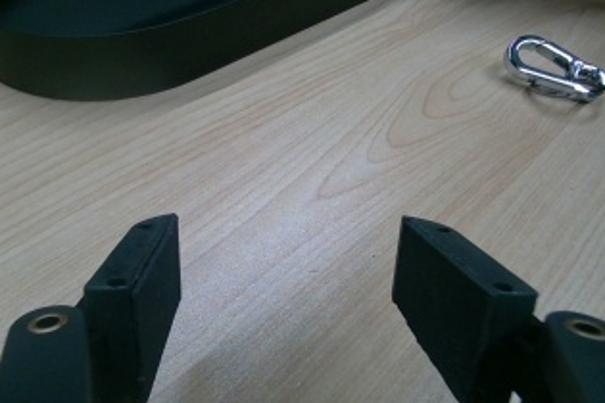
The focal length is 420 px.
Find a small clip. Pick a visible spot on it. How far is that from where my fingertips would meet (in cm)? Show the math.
Where the fingertips would meet: pixel (285, 246), depth ≈ 11.2 cm
Small clip: pixel (579, 85), depth ≈ 19.6 cm
Forward = object depth - fingertip depth = 19.6 - 11.2 = 8.4 cm
Right of the fingertips ≈ 14.8 cm
Down from the fingertips ≈ -7.2 cm
Distance = √(forward² + right² + down²) = √(8.4² + 14.8² + (-7.2)²) = 18.5 cm
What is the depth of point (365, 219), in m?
0.15
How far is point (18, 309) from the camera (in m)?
0.13
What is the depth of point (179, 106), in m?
0.19
